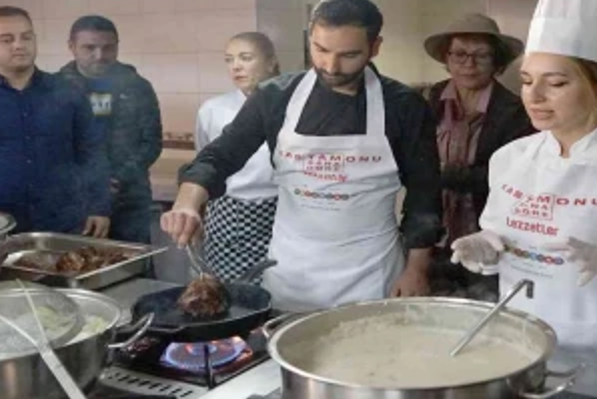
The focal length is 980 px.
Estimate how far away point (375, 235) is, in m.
2.746
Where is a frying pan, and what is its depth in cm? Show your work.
Position in the image: (205, 327)
Edges: (135, 317), (269, 311)
Size in pixels = sqrt((269 - 135)^2 + (317 - 311)^2) = 134 px
True size: about 27.5 cm
Distance from the camera = focal length * true size / size in pixels = 980 * 27.5 / 134 = 201.1 cm
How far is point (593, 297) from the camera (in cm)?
219.6
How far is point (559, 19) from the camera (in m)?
2.192
